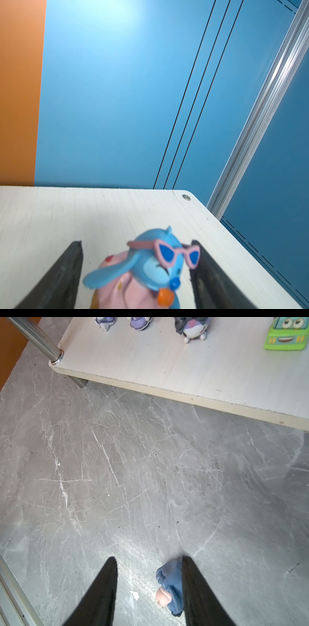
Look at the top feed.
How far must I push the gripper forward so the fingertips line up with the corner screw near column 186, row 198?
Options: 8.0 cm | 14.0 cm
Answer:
14.0 cm
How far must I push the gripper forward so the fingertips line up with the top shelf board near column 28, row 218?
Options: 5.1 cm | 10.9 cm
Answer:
5.1 cm
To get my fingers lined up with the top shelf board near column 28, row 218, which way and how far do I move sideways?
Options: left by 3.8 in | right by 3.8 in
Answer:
left by 3.8 in
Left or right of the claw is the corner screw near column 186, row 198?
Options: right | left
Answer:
right
